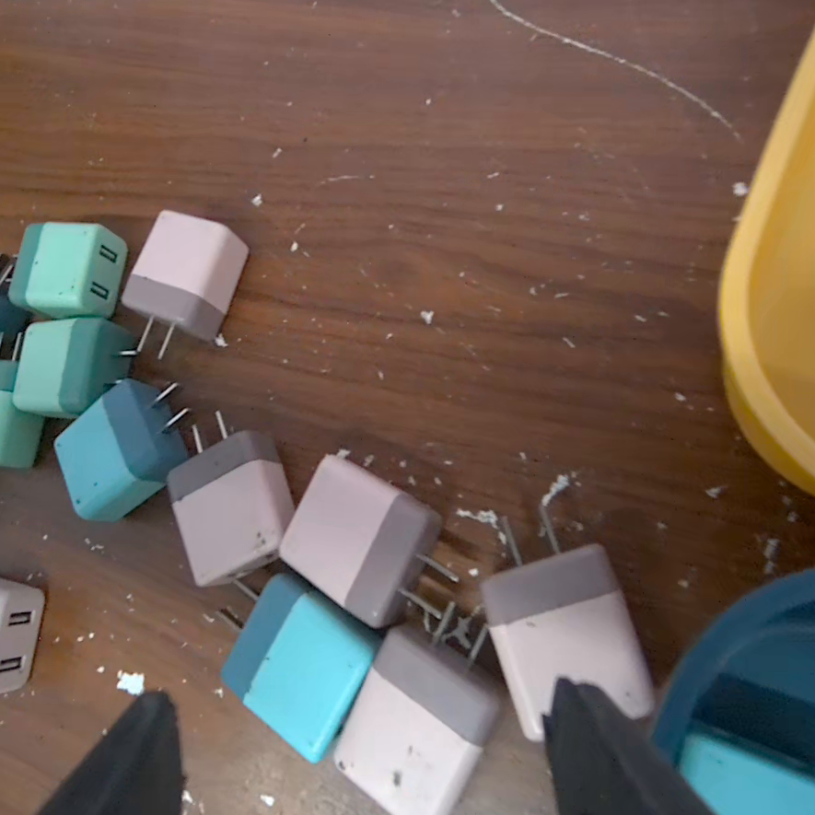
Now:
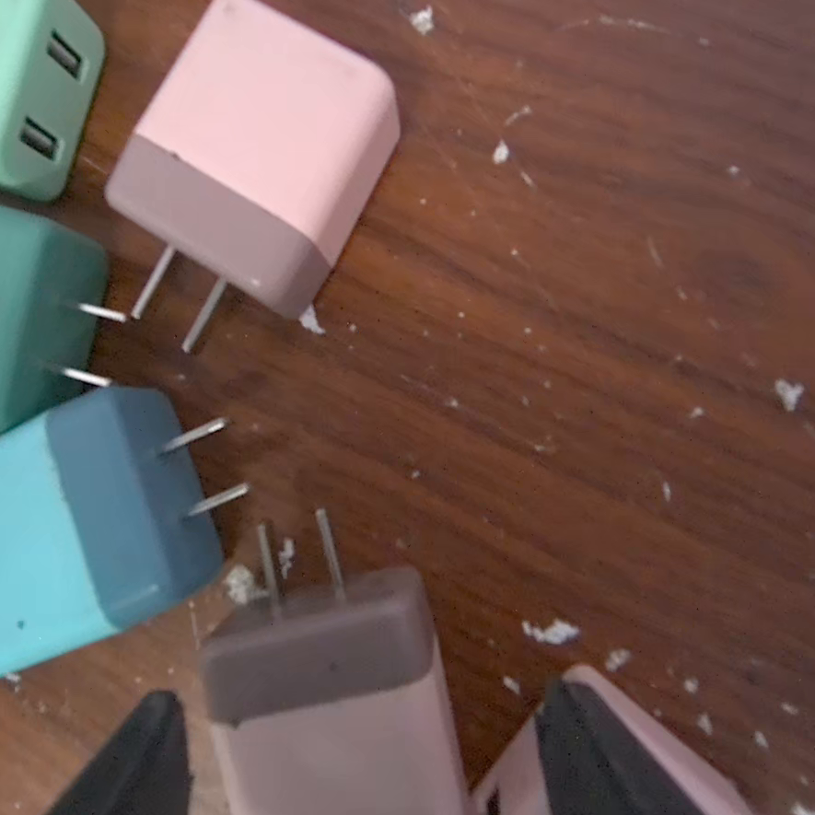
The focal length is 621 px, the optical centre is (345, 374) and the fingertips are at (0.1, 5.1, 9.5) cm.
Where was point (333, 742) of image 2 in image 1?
[219, 495]
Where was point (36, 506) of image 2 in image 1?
[99, 432]
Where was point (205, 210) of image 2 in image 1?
[158, 297]
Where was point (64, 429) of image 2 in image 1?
[109, 398]
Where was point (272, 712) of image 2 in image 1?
[195, 490]
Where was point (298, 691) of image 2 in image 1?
[204, 478]
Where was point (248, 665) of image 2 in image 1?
[185, 473]
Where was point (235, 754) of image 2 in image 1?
[182, 513]
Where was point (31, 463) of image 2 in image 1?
[97, 416]
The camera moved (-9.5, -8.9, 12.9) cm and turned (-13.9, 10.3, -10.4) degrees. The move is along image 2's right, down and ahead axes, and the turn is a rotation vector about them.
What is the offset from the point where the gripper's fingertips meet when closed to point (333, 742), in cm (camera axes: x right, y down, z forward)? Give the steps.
Match in image 1: (219, 495)
Lens distortion: small
With the camera's turn undone = (219, 495) rotated by (13.9, -10.3, 10.4) degrees = (93, 310)
Disparity in y = 310 - 742 = -432 px
Pixels from centre = 310 - 374 = -64 px
Depth = (focal length * move down - pixels from centre * move ahead) / disparity = (621 * (-8.9) - (-64) * 12.9) / (-432) = (-5526.9 - (-825.6)) / (-432) = -4701.3 / (-432) = 10.9 cm
Right of the camera: about -0.2 cm
Down from the camera: about 6.0 cm
From the fingertips = (right, down, depth) - fingertips = (-0.2, 6.0, 10.9) - (0.1, 5.1, 9.5) = (-0.3, 0.9, 1.4) cm
Between the fingers? maybe
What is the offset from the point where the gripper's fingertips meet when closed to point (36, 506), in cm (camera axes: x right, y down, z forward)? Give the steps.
Match in image 1: (99, 432)
Lens distortion: small
With the camera's turn undone = (99, 432) rotated by (13.9, -10.3, 10.4) degrees = (-40, 217)
Disparity in y = 217 - 506 = -289 px
Pixels from centre = 217 - 374 = -157 px
Depth = (focal length * move down - pixels from centre * move ahead) / disparity = (621 * (-8.9) - (-157) * 12.9) / (-289) = (-5526.9 - (-2025.3)) / (-289) = -3501.6 / (-289) = 12.1 cm
Right of the camera: about -6.1 cm
Down from the camera: about 2.4 cm
From the fingertips = (right, down, depth) - fingertips = (-6.1, 2.4, 12.1) - (0.1, 5.1, 9.5) = (-6.2, -2.7, 2.6) cm
Between the fingers? no
